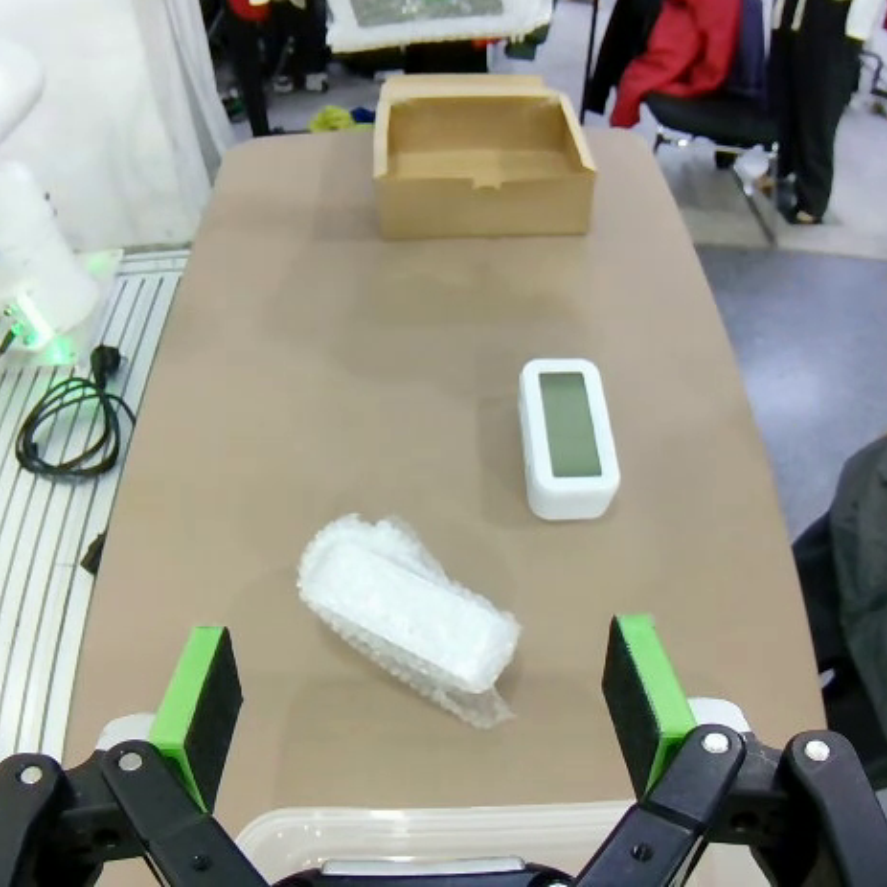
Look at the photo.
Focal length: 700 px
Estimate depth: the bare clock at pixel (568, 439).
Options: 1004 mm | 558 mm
558 mm

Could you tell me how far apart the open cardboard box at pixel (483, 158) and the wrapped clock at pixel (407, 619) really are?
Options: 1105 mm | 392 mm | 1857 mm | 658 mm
658 mm

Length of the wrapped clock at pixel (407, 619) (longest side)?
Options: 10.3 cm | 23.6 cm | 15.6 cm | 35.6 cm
15.6 cm

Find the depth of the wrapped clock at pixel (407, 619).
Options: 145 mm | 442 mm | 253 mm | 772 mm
442 mm

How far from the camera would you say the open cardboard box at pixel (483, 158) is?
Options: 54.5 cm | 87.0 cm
87.0 cm

